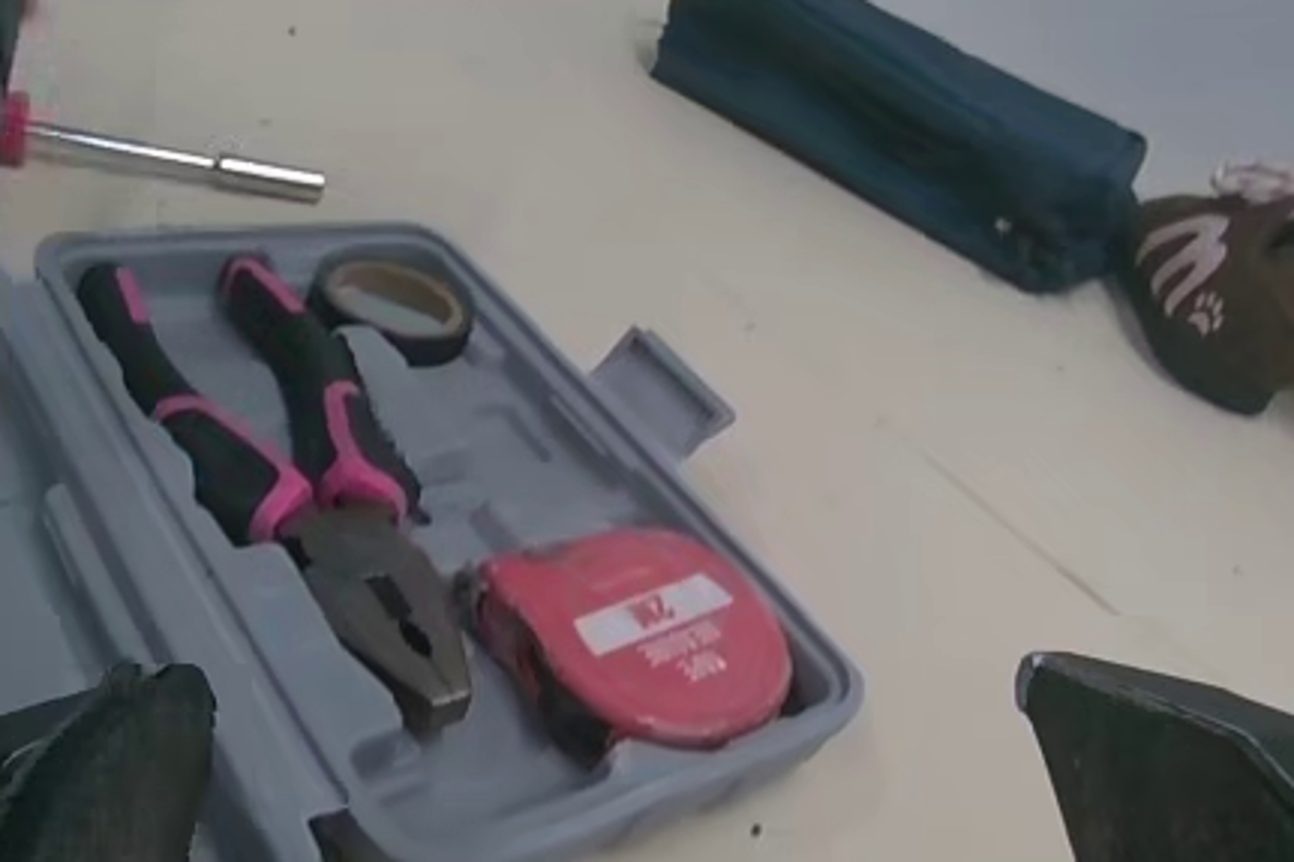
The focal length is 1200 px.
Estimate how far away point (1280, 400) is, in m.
0.532
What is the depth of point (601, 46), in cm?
60.2
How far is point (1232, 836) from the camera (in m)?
0.071
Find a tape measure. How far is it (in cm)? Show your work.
Location: (631, 629)
Opposite edges: (511, 674), (771, 613)
Apparent size = √((771 − 511)² + (674 − 613)²) = 267 px
Real size ≈ 5.9 cm
Distance = focal length × real size ÷ apparent size = 1200 × 5.9 ÷ 267 = 26.5 cm
